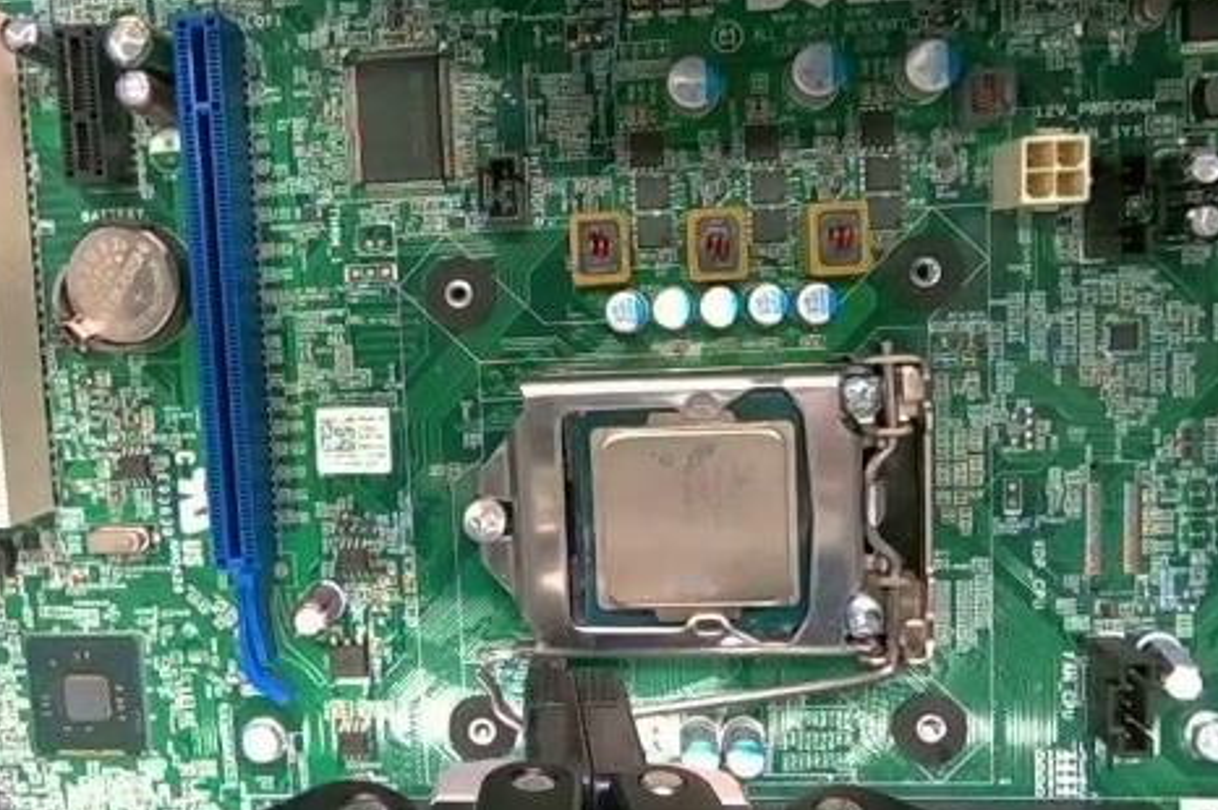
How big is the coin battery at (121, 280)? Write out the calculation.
Physical span ≈ 2.2 cm
Edge pixels: (121, 220), (121, 351)
Apparent span = 351 − 220 = 131 px
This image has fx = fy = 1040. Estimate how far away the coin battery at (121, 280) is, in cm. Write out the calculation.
Depth = focal length × physical span ÷ apparent span = 1040 × 2.2 ÷ 131 = 17.5 cm
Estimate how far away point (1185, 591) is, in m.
0.165
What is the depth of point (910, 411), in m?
0.166
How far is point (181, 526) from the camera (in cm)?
18.2
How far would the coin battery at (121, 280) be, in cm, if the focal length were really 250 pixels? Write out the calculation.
Depth = focal length × physical span ÷ apparent span = 250 × 2.2 ÷ 131 = 4.2 cm
